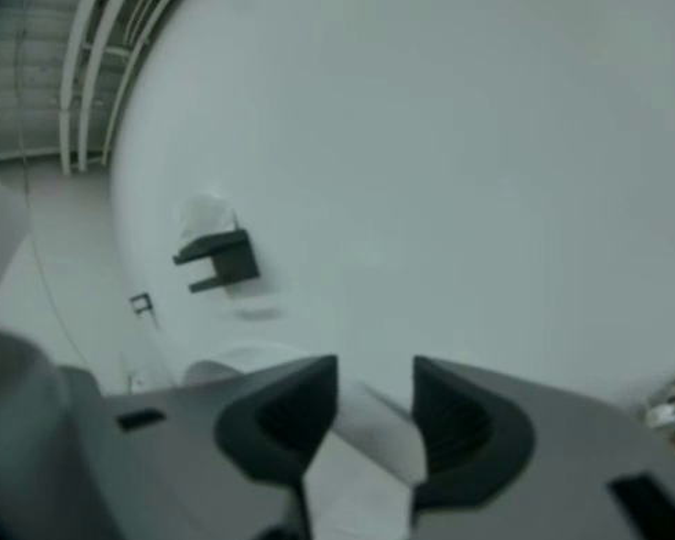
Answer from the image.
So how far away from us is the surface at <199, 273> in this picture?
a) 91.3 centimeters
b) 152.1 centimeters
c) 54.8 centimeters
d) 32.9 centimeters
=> c
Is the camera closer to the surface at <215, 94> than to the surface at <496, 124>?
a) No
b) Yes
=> a
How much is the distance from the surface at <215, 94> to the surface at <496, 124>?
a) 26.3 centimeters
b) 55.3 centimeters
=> b
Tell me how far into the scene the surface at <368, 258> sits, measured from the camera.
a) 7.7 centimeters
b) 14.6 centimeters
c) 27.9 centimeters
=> c
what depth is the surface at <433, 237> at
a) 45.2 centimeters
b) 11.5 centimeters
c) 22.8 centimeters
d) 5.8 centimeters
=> c
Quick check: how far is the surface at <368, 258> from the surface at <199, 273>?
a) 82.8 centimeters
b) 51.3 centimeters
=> b
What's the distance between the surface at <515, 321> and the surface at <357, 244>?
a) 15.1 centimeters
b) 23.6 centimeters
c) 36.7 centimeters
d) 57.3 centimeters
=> b
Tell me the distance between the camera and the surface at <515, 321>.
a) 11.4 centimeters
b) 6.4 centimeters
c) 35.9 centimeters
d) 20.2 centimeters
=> d
